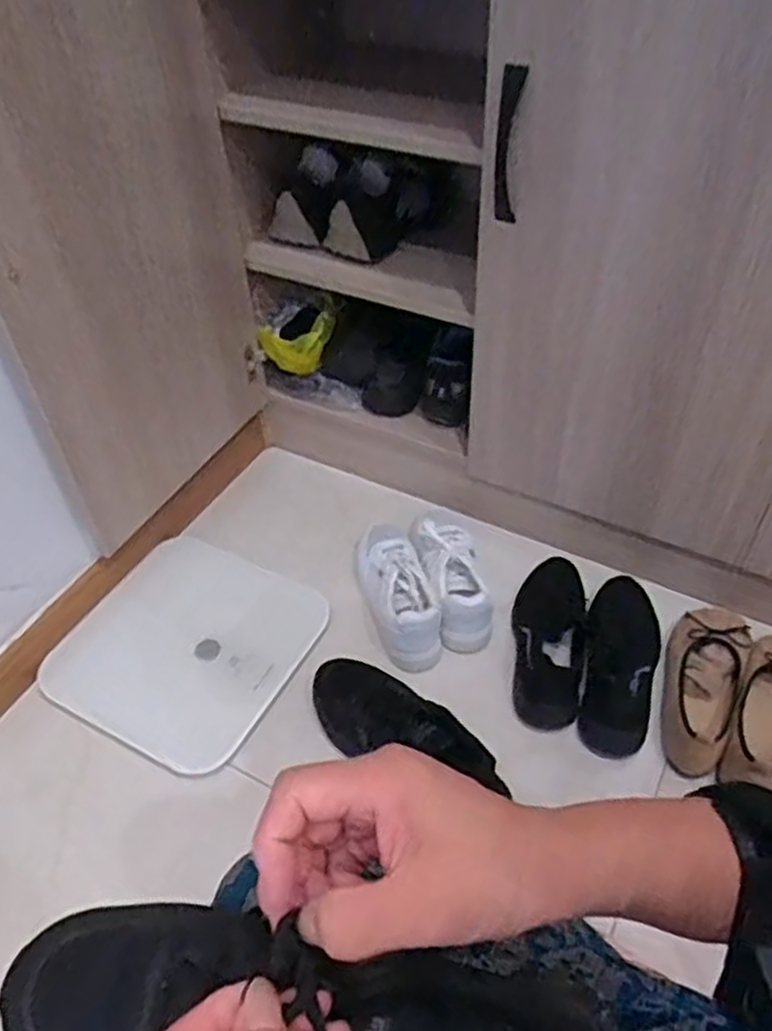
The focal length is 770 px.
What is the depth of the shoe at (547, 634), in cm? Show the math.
Opposite edges: (548, 558), (548, 731)
Real span parallel to the image plane ≈ 22.2 cm
Span in pixels = 731 - 558 = 173 px
Depth = focal length · real span / span in pixels = 770 · 22.2 / 173 = 98.8 cm
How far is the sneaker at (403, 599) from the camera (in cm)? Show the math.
Opposite edges: (370, 528), (428, 670)
Real span parallel to the image plane ≈ 20.7 cm
Span in pixels = √((428 - 370)² + (670 - 528)²) = 153 px
Depth = focal length · real span / span in pixels = 770 · 20.7 / 153 = 104.2 cm
